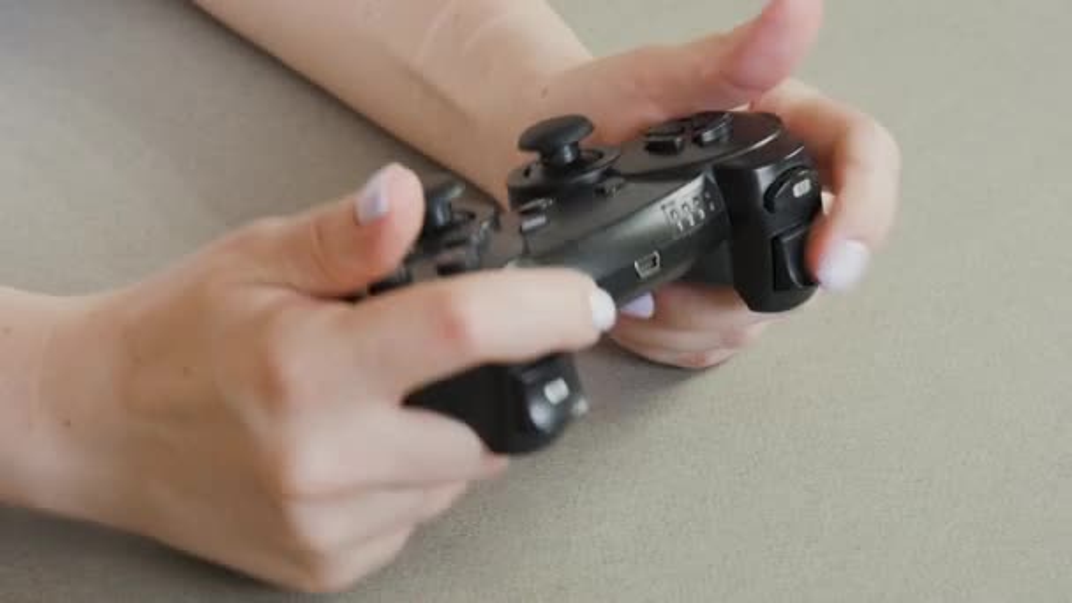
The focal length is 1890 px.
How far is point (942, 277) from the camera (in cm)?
60.0
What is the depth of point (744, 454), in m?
0.538
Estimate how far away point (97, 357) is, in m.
0.500
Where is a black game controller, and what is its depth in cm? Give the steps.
Position in the image: (619, 244)
Opposite edges: (408, 402), (803, 148)
Size in pixels = sqrt((803 - 408)^2 + (402 - 148)^2) = 470 px
True size: about 12.5 cm
Distance = focal length * true size / size in pixels = 1890 * 12.5 / 470 = 50.3 cm
